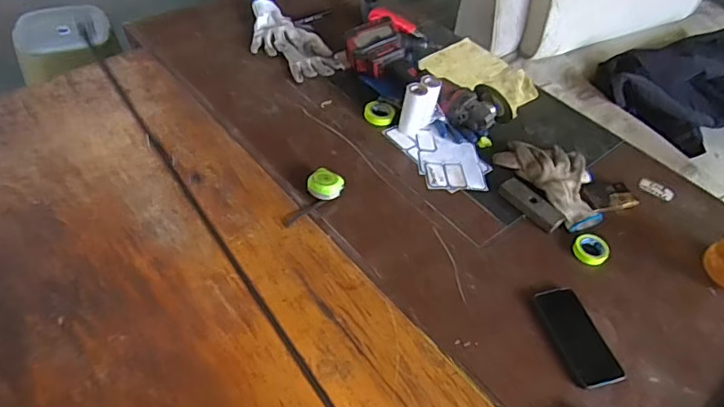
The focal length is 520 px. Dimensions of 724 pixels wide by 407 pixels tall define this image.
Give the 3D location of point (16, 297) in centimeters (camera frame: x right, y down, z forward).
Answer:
(-52.1, 14.2, 74.8)

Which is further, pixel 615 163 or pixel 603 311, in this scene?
pixel 615 163

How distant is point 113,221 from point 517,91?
3.118 ft

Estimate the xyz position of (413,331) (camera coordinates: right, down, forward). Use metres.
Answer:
(0.078, 0.195, 0.787)

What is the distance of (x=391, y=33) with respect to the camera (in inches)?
47.66

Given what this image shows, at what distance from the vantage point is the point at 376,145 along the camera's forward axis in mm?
1089

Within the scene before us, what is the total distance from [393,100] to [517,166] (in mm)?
304

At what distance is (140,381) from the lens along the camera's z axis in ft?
2.255

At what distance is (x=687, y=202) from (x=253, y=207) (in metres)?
0.863

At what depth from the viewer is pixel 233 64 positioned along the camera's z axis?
1.209 metres

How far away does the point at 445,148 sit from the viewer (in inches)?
43.66

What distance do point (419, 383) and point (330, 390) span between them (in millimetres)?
128

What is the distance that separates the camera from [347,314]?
0.798 m

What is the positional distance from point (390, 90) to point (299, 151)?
28.7 centimetres

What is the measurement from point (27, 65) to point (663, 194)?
1787 millimetres

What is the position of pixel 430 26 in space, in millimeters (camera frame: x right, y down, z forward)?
(196, -509, 1520)

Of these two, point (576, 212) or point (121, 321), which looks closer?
point (121, 321)

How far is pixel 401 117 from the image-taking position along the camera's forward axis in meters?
1.105

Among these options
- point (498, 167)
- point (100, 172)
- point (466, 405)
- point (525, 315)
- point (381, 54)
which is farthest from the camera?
point (381, 54)

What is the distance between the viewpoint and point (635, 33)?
1.980 m

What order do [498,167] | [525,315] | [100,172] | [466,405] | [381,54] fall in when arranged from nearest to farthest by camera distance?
[466,405]
[525,315]
[100,172]
[498,167]
[381,54]

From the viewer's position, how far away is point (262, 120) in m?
1.079

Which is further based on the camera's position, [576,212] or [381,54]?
[381,54]
